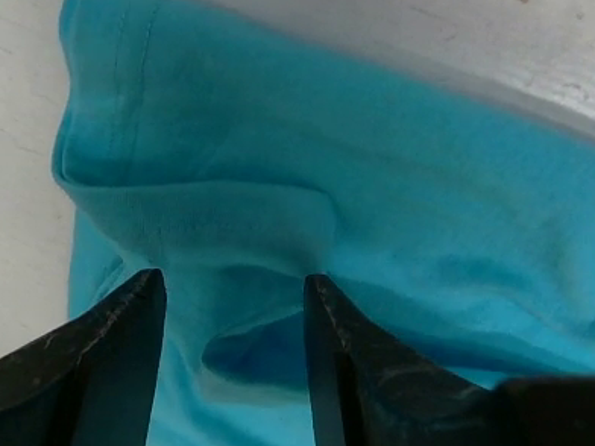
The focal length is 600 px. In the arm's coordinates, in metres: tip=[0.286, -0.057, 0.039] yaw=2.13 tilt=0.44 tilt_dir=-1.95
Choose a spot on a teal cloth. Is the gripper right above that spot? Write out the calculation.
Teal cloth: pixel (245, 160)
Going straight down, the gripper lands at: (248, 253)
Error right in the image ~ -0.003 m
Error up in the image ~ 0.025 m
Image right, in the arm's axes = (cos(yaw), sin(yaw)) = (cos(2.13), sin(2.13)) = (-0.531, 0.848)
Image up, in the arm's axes = (-sin(yaw), cos(yaw)) = (-0.848, -0.531)
Move = error right * image right + error up * image up = -0.003 * (-0.531, 0.848) + 0.025 * (-0.848, -0.531) = (-0.020, -0.016) m
Goal = tip + move = (0.286, -0.057) + (-0.020, -0.016) = (0.266, -0.073) m
Distance to move = sqrt((-0.020)**2 + (-0.016)**2) = 0.026 m
Lined up (within 0.02 m)? 0.026 >= 0.02, so no
